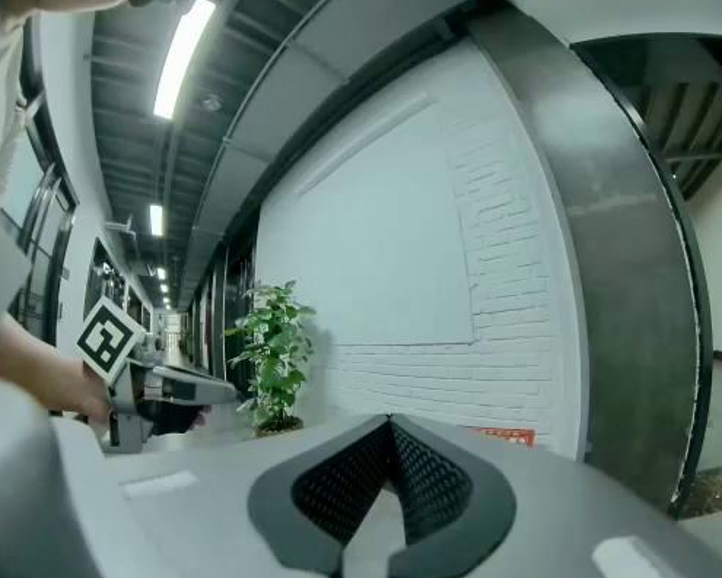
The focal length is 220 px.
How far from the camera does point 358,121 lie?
6.018ft

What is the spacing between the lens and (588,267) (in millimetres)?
631

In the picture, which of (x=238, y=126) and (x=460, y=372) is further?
(x=238, y=126)

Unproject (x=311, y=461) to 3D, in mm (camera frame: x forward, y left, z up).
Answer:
(64, 19, -60)

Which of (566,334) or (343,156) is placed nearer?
(566,334)

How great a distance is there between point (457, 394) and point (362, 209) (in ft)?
4.533

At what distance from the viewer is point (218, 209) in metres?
3.282

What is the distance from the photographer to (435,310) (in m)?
1.095

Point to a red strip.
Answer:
[503, 438]

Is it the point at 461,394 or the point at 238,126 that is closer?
the point at 461,394

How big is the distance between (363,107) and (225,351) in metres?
4.714

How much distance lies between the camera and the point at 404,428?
8.8cm

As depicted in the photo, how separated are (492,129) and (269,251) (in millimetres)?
2857

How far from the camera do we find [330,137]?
216.2cm

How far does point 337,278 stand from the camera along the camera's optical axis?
5.705ft

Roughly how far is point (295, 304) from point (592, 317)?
2227mm

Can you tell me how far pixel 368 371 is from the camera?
1.402 meters

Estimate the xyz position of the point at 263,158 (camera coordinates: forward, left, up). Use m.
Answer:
(2.353, 1.163, 1.533)
